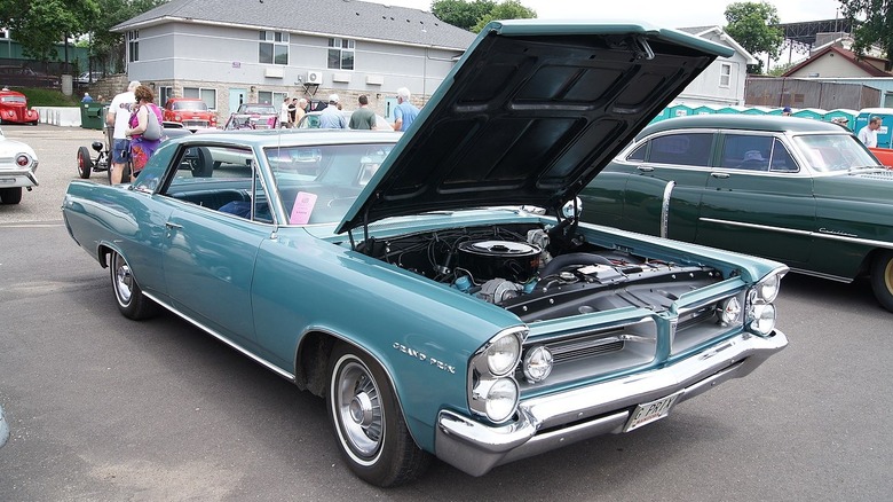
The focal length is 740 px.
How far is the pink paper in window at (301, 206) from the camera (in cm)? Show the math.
Edge pixels: (308, 192), (297, 224)
True size ≈ 18.4 cm
Size in the image = √((308 - 297)² + (224 - 192)²) = 34 px
Depth = focal length · true size / size in the image = 740 · 18.4 / 34 = 400.5 cm
